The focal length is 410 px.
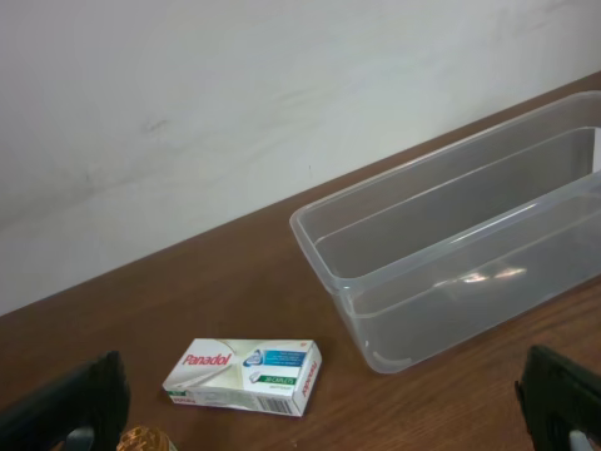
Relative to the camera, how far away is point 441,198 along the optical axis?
38.5 cm

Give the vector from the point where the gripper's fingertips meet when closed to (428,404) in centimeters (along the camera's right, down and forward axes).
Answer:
(8.0, 8.5, 16.9)

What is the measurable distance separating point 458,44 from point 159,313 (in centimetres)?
57.5

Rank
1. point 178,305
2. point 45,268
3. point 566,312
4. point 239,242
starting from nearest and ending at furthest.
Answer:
point 566,312 < point 178,305 < point 239,242 < point 45,268

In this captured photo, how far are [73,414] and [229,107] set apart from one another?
0.543m

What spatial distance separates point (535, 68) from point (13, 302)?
901 millimetres

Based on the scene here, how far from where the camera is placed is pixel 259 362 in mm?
313

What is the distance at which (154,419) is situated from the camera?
34.3 centimetres

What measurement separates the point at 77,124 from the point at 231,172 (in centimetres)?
20.6

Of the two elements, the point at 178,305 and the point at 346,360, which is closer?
the point at 346,360

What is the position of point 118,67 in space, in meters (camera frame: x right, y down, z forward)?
(-0.230, -0.201, 0.531)

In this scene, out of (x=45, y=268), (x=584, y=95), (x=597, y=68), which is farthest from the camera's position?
(x=597, y=68)

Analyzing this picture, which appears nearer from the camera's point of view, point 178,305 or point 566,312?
point 566,312

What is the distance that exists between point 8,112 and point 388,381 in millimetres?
547

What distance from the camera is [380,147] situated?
65.2cm

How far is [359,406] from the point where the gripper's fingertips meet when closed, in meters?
0.212

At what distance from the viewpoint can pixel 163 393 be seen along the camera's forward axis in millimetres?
364

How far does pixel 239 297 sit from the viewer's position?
17.86 inches

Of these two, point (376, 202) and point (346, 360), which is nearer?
point (346, 360)

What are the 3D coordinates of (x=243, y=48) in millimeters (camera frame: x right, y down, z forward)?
(-76, -239, 553)

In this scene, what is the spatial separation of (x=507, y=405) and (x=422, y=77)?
0.513 meters

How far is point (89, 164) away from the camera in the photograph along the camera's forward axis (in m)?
0.570

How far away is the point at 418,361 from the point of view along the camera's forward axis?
29.5 centimetres

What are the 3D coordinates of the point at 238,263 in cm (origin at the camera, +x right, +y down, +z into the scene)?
(-7.7, 4.8, 52.3)

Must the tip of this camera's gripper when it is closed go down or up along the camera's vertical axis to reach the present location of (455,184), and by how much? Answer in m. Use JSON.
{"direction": "up", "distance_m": 0.073}

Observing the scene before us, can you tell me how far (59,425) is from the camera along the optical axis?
75 millimetres

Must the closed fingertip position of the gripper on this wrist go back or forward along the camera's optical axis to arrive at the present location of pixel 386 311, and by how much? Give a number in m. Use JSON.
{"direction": "forward", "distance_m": 0.171}
